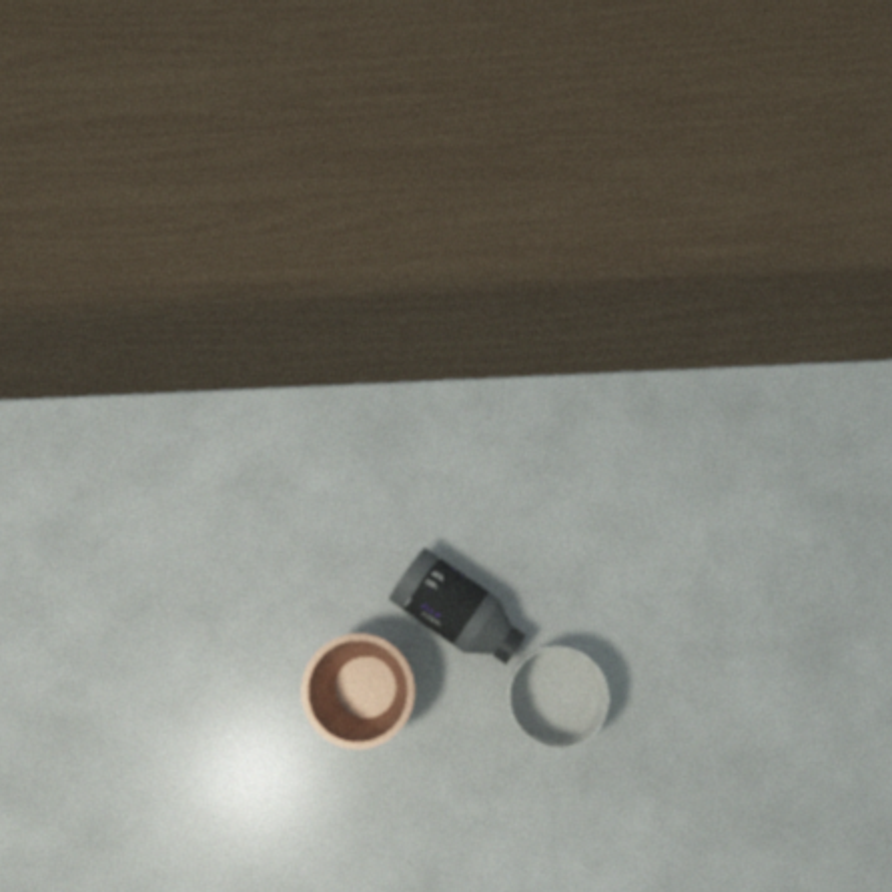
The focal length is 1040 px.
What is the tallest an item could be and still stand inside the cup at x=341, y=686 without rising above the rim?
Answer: 65 mm.
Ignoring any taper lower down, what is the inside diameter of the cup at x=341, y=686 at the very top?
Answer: 79 mm.
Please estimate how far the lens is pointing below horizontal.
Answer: 79°.
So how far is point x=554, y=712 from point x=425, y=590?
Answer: 152 mm.
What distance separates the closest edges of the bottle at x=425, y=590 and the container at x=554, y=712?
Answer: 7 mm.
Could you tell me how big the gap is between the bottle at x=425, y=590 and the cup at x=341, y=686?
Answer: 30 mm.
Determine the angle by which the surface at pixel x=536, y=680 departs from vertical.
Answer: 90°.
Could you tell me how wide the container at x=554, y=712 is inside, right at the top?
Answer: 77 mm.
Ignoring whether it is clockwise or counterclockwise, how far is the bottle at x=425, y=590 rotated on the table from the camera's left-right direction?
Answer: 35°.
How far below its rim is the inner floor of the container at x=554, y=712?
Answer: 45 mm.
